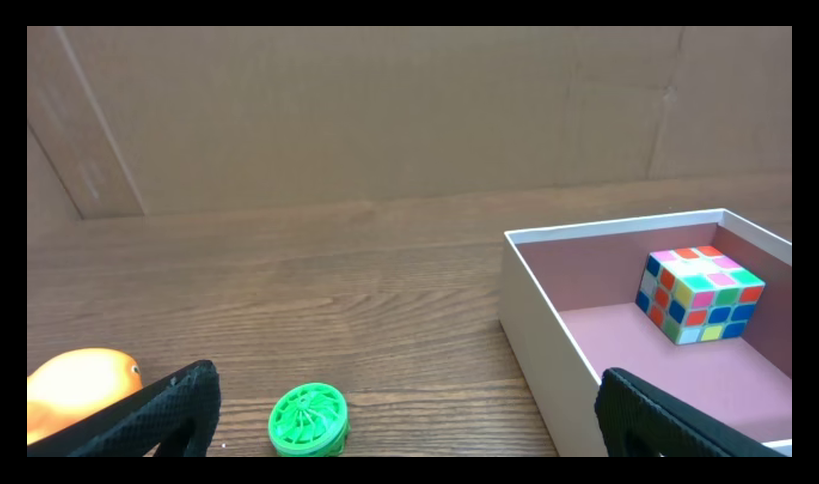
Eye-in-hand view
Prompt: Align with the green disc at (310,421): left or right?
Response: left

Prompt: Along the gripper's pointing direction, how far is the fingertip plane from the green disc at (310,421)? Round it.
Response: 10 centimetres

